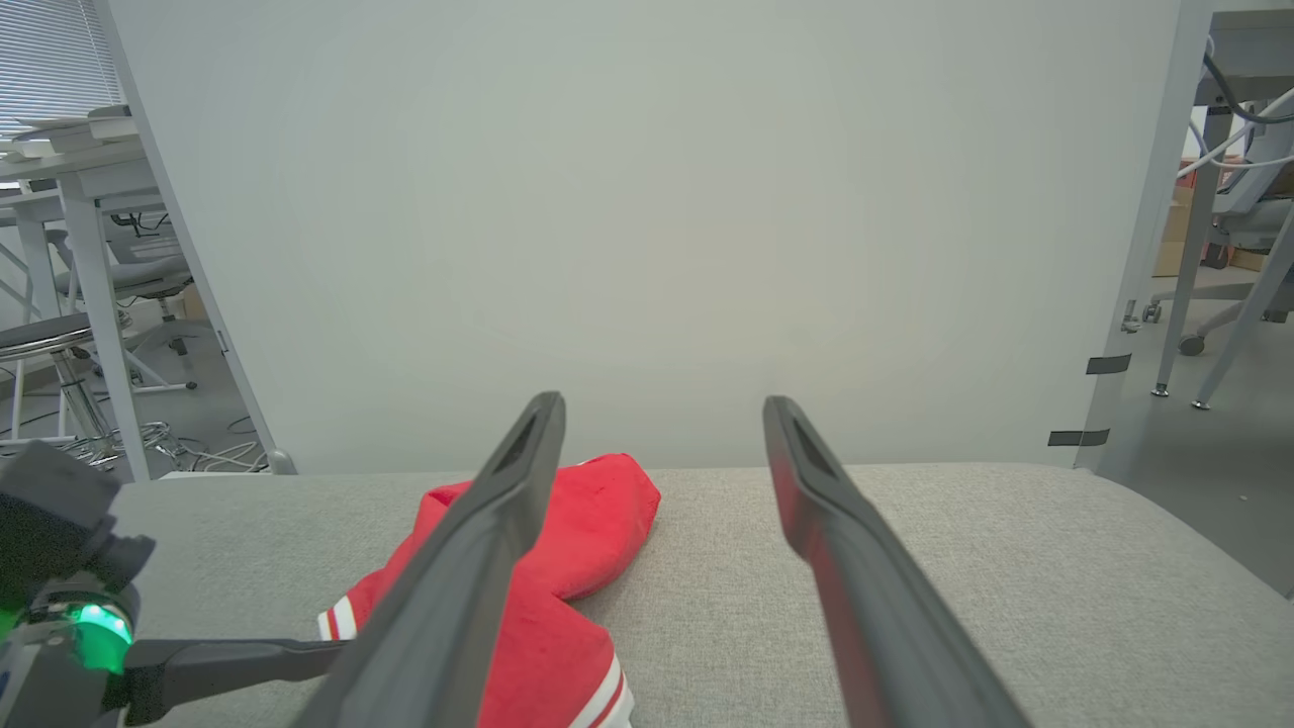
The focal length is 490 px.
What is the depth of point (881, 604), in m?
0.06
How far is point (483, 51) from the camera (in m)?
0.52
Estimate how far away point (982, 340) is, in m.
0.55
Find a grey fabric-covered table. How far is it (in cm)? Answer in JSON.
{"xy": [961, 525], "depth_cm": 34.8}
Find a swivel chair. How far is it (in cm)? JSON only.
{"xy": [152, 273], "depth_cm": 203.0}
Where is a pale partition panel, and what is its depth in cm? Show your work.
Pixel: (647, 234)
Endpoints: (192, 235), (1131, 235)
Span in the image = 1131 - 192 = 939 px
Real span ≈ 116.2 cm
Distance = focal length · real span / span in the image = 490 · 116.2 / 939 = 60.6 cm
